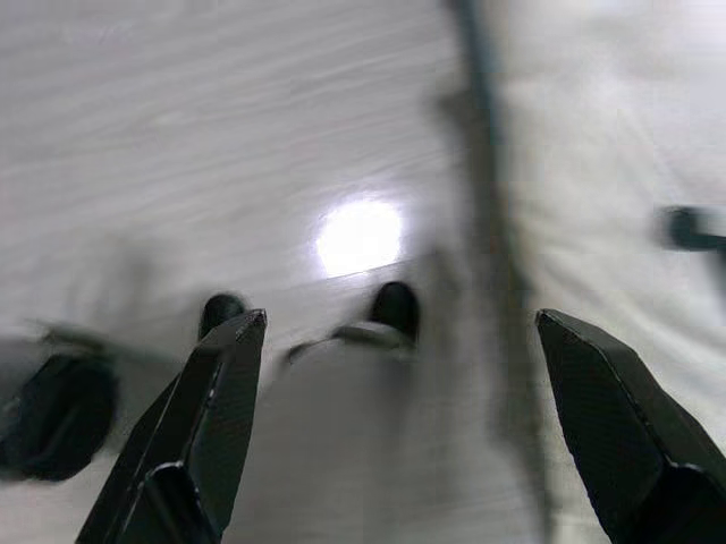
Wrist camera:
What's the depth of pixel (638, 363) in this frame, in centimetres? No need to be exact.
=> Roughly 8 centimetres from the viewpoint.
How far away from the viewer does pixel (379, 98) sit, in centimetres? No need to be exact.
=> It's about 63 centimetres away.
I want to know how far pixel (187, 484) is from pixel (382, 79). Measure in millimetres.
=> Approximately 633 millimetres.
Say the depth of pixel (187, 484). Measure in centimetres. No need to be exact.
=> About 7 centimetres.
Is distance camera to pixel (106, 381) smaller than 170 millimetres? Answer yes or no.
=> no
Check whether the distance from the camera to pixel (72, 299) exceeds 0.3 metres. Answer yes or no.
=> yes
